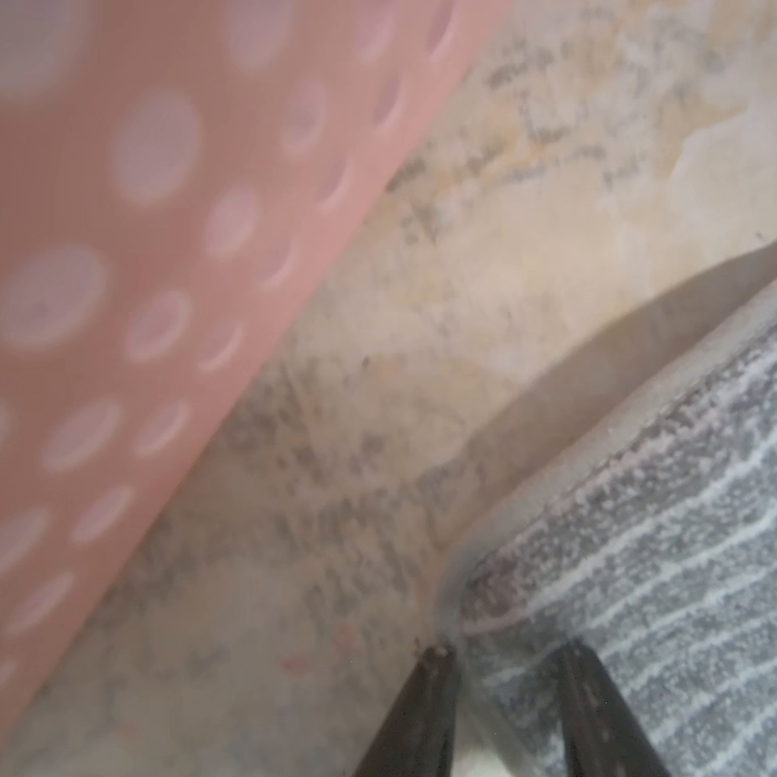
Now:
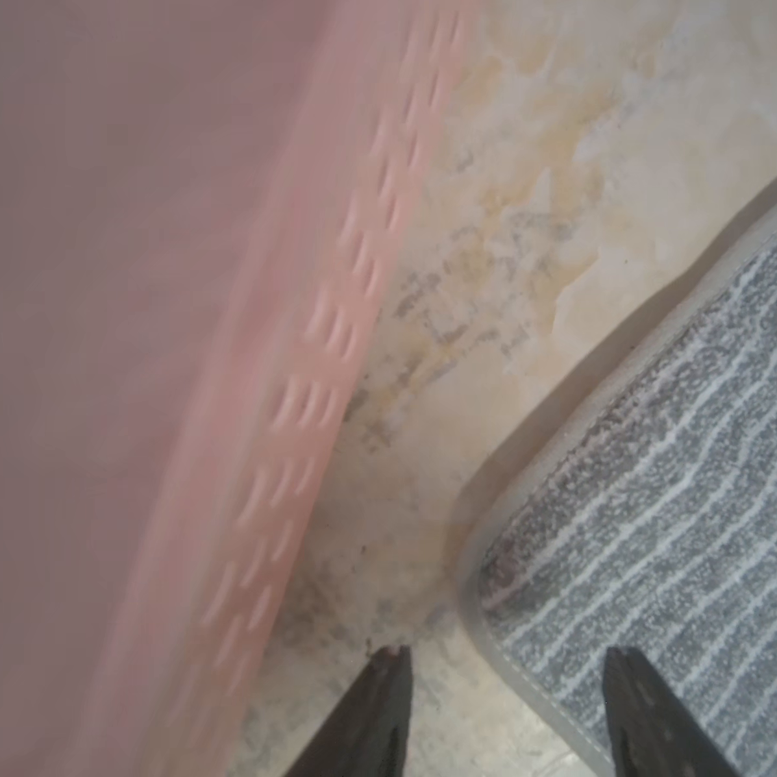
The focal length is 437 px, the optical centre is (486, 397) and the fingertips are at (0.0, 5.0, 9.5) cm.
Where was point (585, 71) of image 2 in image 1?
out of view
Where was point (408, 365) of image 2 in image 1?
[485, 150]
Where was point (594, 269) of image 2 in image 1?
[739, 121]
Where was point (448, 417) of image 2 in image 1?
[517, 234]
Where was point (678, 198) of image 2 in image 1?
out of view
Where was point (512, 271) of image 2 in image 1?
[642, 85]
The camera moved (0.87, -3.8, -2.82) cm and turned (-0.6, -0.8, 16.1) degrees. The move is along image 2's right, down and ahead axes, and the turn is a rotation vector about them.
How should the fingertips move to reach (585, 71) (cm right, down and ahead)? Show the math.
In image 1: out of view, so can't triangulate
Depth by eye ≈ 12.4 cm
Right of the camera ≈ 2.8 cm
Down from the camera ≈ -8.7 cm
Offset = (right, down, depth) − fingertips = (2.8, -8.7, 12.4) − (0.0, 5.0, 9.5) = (2.8, -13.7, 2.9) cm
Between the fingers? no
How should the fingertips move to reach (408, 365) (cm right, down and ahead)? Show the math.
In image 1: (485, 150)
Lens distortion: small
Corrected for the turn = (485, 150) rotated by (0.6, 0.8, -16.1) degrees = (422, 153)
Parallax in y = 153 − 365 = -212 px
Pixels from centre = 153 − 397 = -244 px
Depth = (focal length × move down − pixels from centre × move ahead) ÷ parallax = (437 × (-3.8) − (-244) × (-2.82)) ÷ (-212) = (-1660.6 − 688.08) ÷ (-212) = -2348.68 ÷ (-212) = 11.1 cm
Right of the camera = (x − centre x) × depth ÷ focal length = (408 − 486) × 11.1 ÷ 437 = -2.0 cm
Down from the camera = (y − centre y) × depth ÷ focal length = (365 − 397) × 11.1 ÷ 437 = -0.8 cm
Offset = (right, down, depth) − fingertips = (-2.0, -0.8, 11.1) − (0.0, 5.0, 9.5) = (-2.0, -5.8, 1.6) cm
Between the fingers? no
